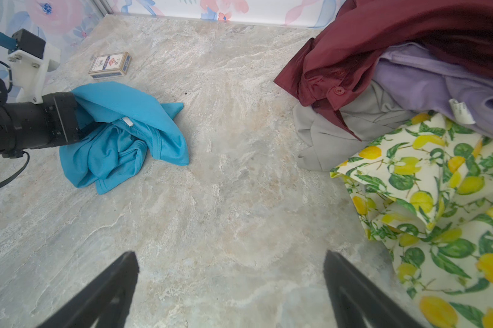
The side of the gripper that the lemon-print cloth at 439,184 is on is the right.
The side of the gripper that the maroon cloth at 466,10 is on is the right.
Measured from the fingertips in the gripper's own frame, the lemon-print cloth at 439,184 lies 0.210 metres right, 0.033 metres down and 0.099 metres forward.
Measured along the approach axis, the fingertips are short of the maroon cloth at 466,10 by 0.147 metres.
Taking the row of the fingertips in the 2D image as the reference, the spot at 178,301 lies below it.
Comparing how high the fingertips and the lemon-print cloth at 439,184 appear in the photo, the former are lower.
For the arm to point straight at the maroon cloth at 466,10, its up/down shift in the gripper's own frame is 0.108 metres up.
